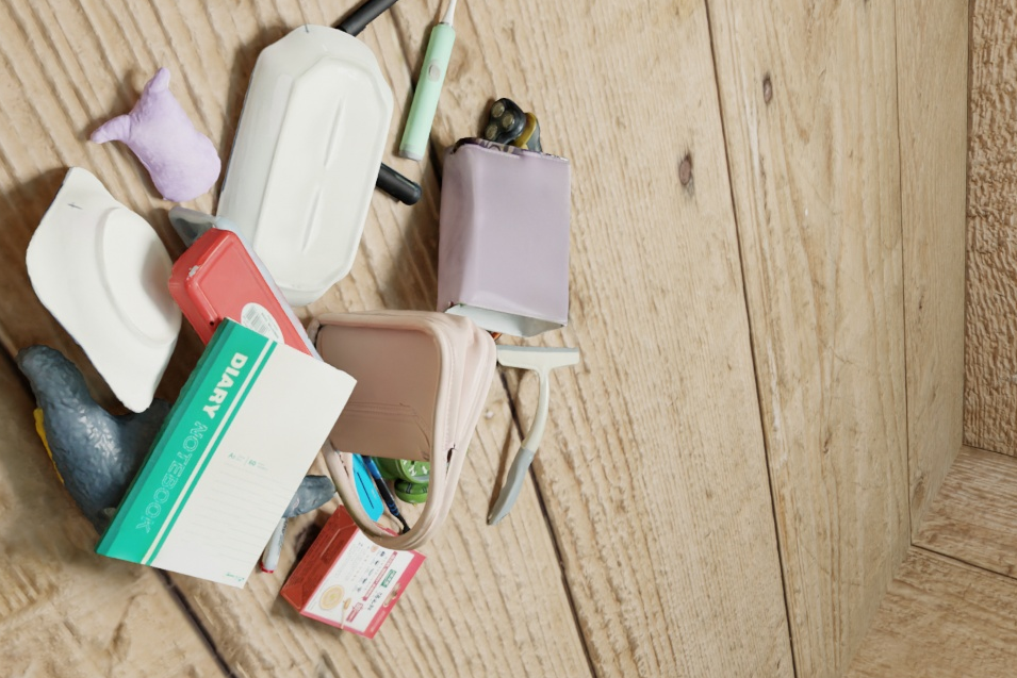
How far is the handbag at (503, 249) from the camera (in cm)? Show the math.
Endpoints: (505, 146), (505, 334)
Real size: about 20.8 cm
Size in pixels = 334 - 146 = 188 px
Focal length: about 980 px
Distance from the camera = focal length * real size / size in pixels = 980 * 20.8 / 188 = 108.4 cm
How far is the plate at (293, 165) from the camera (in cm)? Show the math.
Endpoints: (357, 39), (287, 302)
Real size: about 25.4 cm
Size in pixels = sqrt((357 - 287)^2 + (302 - 39)^2) = 272 px
Distance from the camera = focal length * real size / size in pixels = 980 * 25.4 / 272 = 91.5 cm
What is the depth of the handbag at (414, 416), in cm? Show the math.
Endpoints: (402, 310), (402, 551)
Real size: about 23.4 cm
Size in pixels = 551 - 310 = 241 px
Distance from the camera = focal length * real size / size in pixels = 980 * 23.4 / 241 = 95.2 cm
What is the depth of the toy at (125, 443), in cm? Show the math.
Endpoints: (17, 356), (327, 502)
Real size: about 29.6 cm
Size in pixels = sqrt((327 - 17)^2 + (502 - 356)^2) = 343 px
Distance from the camera = focal length * real size / size in pixels = 980 * 29.6 / 343 = 84.6 cm
